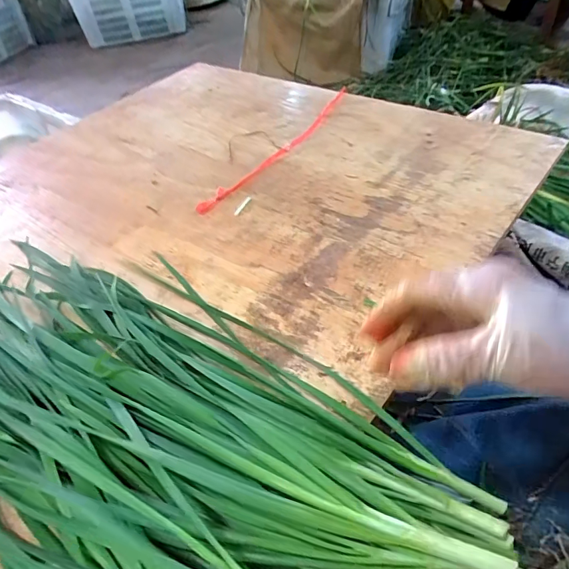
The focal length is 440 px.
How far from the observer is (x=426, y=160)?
488 mm

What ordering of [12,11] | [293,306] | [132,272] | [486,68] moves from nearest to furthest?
[293,306], [132,272], [486,68], [12,11]

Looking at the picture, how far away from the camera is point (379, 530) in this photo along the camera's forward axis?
7.76 inches

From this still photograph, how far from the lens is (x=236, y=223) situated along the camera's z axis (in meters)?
0.444

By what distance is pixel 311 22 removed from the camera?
5.003ft

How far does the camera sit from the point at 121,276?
406 mm

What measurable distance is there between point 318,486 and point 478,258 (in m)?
0.250

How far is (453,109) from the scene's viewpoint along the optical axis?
1434 mm

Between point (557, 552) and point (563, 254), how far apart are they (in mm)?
376

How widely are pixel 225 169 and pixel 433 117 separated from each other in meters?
0.263

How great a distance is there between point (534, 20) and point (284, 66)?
0.926 m

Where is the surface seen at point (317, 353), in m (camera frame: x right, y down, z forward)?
(0.024, 0.051, 0.327)

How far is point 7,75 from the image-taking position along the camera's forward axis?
2.135 metres

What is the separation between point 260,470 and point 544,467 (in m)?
0.234

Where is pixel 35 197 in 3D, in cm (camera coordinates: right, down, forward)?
(-29.1, -10.2, 51.7)

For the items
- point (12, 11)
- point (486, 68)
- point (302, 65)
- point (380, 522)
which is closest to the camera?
point (380, 522)

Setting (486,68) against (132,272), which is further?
(486,68)

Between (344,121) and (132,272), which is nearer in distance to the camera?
(132,272)

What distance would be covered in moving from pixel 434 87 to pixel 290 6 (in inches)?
22.08

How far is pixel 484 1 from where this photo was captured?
148.1 cm

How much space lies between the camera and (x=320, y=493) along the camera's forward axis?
0.695ft

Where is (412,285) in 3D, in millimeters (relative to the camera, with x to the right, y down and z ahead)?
(68, 1, 237)

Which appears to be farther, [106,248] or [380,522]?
[106,248]
